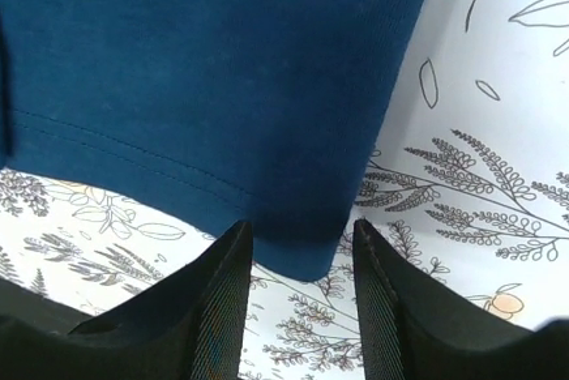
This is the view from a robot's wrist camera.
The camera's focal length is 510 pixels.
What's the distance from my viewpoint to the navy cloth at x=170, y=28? Looks like 13.0 cm.
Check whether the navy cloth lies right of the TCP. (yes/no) No
